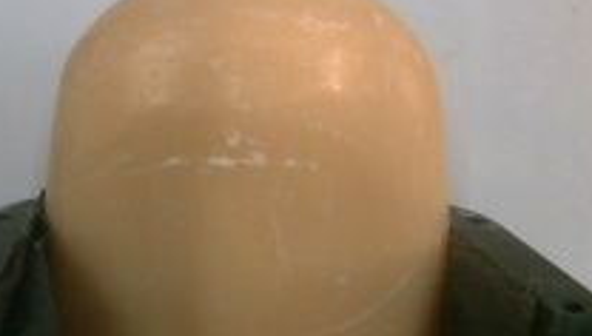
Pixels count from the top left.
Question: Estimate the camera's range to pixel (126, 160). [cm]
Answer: The camera is 7.5 cm from pixel (126, 160).

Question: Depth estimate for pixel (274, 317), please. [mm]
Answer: The depth is 78 mm.

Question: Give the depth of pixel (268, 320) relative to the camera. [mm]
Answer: 78 mm from the camera.

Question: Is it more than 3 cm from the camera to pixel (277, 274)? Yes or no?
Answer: Yes.

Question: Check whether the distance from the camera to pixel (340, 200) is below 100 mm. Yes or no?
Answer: Yes.

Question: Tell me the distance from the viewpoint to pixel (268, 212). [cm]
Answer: That's 7.6 cm.

